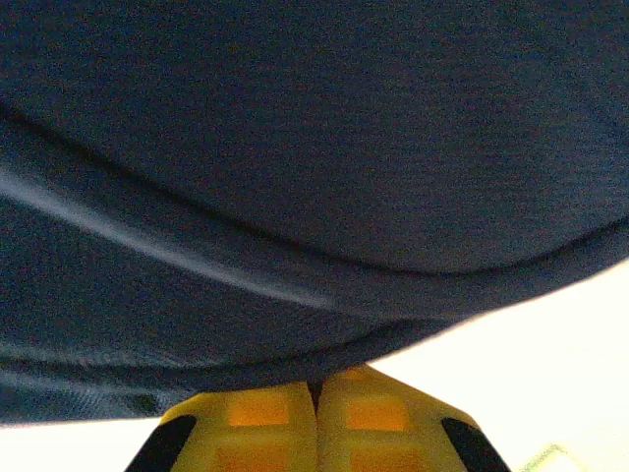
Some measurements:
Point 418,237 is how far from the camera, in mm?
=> 80 millimetres
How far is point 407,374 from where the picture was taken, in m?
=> 0.150 metres
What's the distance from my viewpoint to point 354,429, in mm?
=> 61 millimetres
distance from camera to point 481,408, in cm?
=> 15.9 centimetres
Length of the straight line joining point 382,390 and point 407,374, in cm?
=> 8.4 centimetres
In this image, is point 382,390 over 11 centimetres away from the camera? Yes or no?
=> No
